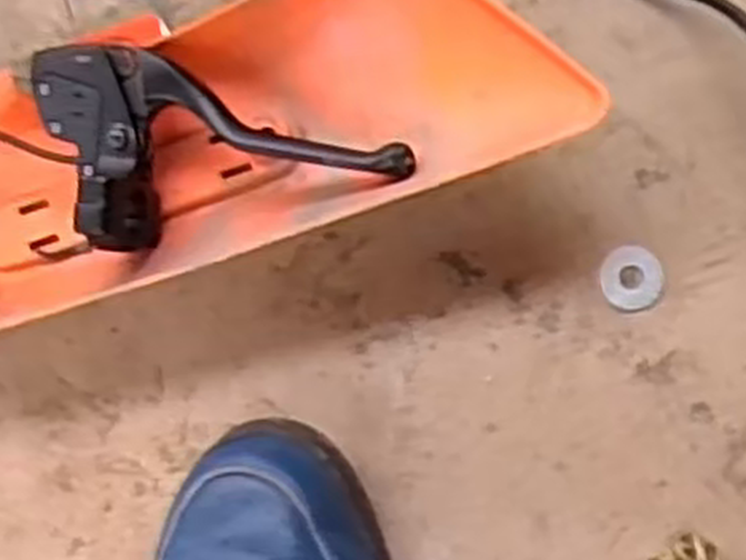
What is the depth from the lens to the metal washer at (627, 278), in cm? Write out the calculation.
Opposite edges: (597, 278), (665, 278)
Real span across the line of sight ≈ 3.0 cm
Apparent span = 665 - 597 = 68 px
Focal length ≈ 1120 px
Depth = focal length × real span / apparent span = 1120 × 3.0 / 68 = 49.4 cm
